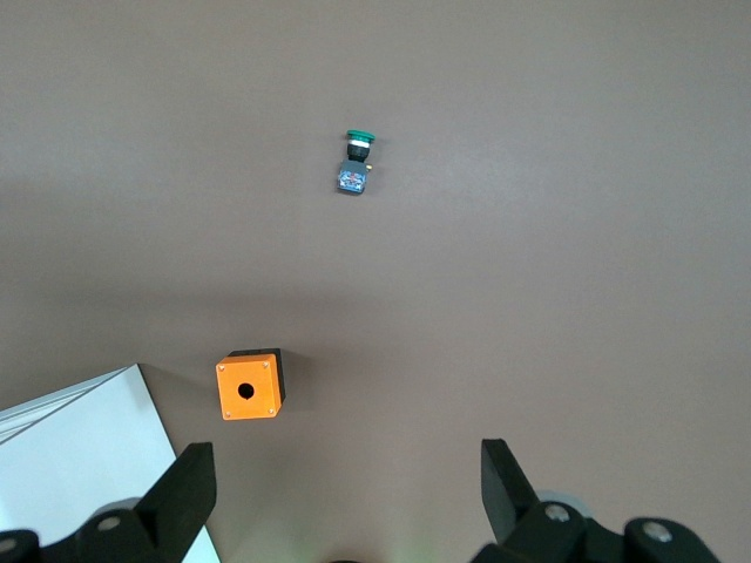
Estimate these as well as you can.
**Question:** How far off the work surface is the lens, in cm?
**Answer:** It's 63.2 cm up.

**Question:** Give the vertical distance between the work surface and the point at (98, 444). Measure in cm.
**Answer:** It's 14.6 cm up.

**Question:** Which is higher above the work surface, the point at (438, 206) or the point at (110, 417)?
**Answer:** It's the point at (110, 417).

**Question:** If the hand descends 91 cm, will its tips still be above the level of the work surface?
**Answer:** No

